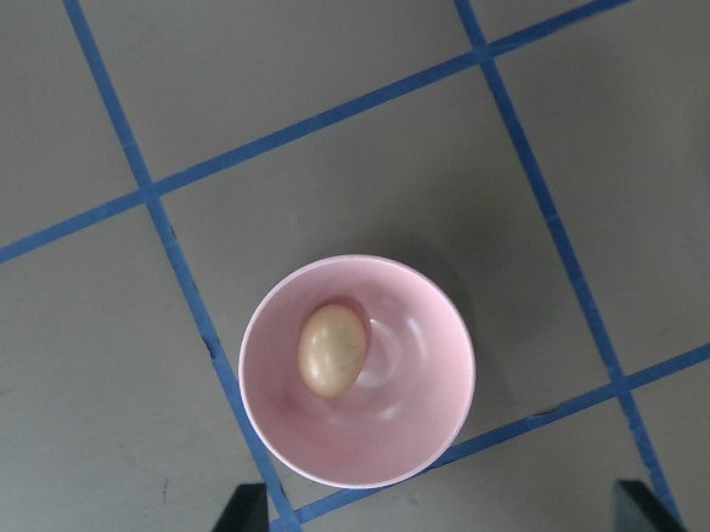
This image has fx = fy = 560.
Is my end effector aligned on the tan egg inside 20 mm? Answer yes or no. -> no
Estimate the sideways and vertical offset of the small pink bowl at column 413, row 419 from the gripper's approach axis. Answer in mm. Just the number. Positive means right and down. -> 1, 42
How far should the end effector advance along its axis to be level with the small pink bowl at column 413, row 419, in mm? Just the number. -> 189
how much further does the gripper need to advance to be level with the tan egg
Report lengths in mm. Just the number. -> 190
